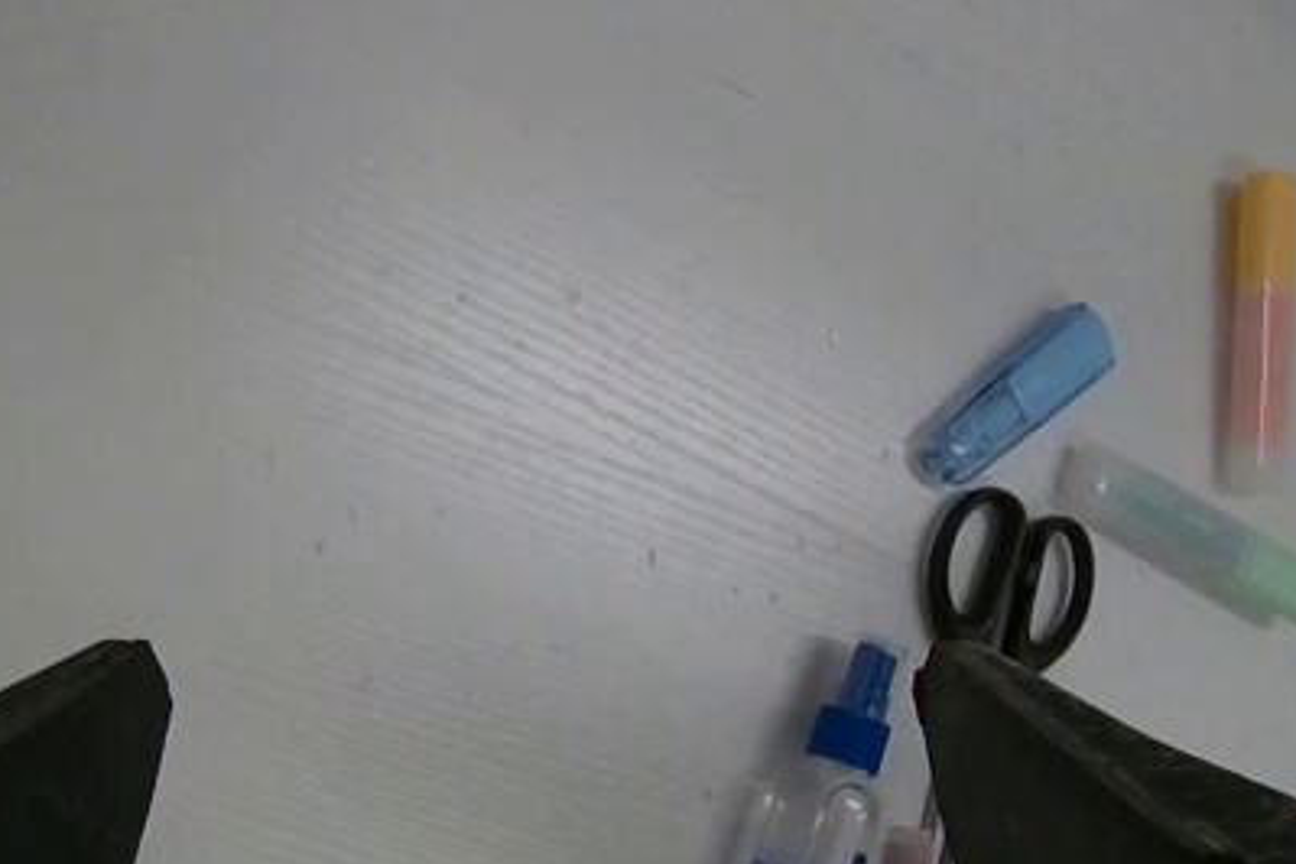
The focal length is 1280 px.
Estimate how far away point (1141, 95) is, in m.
0.455
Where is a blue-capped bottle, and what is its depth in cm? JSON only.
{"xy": [810, 833], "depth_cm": 36.7}
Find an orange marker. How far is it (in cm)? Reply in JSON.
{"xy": [1271, 199], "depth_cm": 45.6}
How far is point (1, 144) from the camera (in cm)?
30.9
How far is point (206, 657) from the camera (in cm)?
32.4
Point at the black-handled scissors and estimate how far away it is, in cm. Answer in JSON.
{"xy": [995, 615], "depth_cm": 41.5}
